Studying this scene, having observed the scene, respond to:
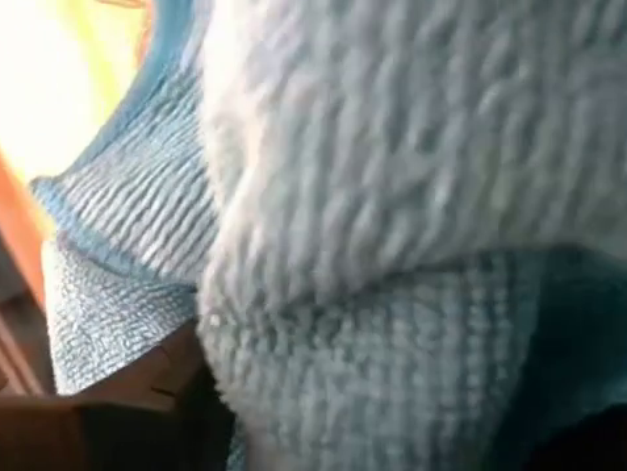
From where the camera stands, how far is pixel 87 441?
3.4 cm

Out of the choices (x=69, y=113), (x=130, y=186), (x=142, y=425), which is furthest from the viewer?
(x=69, y=113)

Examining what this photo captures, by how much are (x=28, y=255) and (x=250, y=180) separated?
0.606 ft

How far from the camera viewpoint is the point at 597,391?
2.30 inches

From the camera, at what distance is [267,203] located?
5.7 cm

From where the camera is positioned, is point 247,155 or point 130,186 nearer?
point 247,155

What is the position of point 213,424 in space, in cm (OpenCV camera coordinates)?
(-1.7, 3.1, 6.9)

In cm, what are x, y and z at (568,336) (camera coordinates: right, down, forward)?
(3.7, 1.5, 6.4)

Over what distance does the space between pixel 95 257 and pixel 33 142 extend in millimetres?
101

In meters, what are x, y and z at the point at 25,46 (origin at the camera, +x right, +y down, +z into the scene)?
(-0.107, -0.070, 0.151)

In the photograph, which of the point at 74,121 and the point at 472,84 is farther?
the point at 74,121

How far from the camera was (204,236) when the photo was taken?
92 mm

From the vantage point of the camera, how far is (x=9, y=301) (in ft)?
0.657

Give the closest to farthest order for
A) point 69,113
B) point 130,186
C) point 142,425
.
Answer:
1. point 142,425
2. point 130,186
3. point 69,113

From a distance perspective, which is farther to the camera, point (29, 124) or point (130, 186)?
point (29, 124)

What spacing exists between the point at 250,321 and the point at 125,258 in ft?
0.167

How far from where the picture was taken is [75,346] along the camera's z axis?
10.4cm

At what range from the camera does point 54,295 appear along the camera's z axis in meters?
0.106

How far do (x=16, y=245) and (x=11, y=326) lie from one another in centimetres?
4.5

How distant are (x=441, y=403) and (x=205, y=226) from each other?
0.193 feet

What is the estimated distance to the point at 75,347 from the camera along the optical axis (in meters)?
0.104

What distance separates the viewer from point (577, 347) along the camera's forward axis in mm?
64
